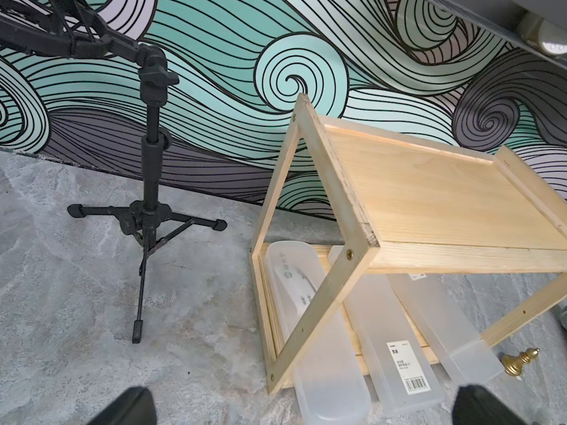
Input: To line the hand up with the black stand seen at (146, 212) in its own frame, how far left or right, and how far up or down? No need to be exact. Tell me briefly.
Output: Go 17 centimeters left and 6 centimeters down.
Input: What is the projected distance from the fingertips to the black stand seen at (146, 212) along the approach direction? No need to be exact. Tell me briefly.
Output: 25 centimeters.
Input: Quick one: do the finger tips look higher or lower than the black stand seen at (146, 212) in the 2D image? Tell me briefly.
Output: The finger tips are lower in the 2D image.
